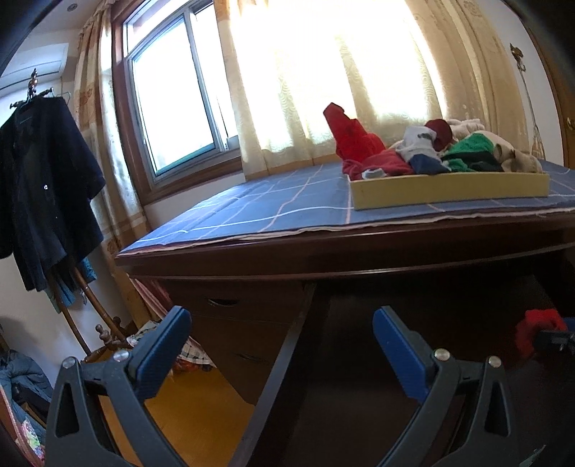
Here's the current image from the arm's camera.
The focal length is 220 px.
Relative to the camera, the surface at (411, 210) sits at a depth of 18.9 centimeters.
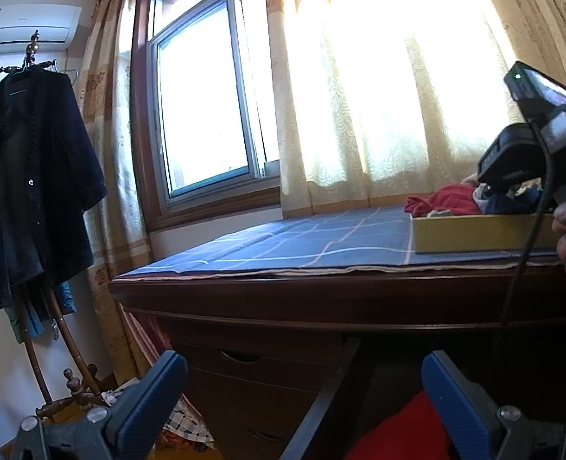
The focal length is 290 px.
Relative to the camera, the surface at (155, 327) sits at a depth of 47.2 centimeters.
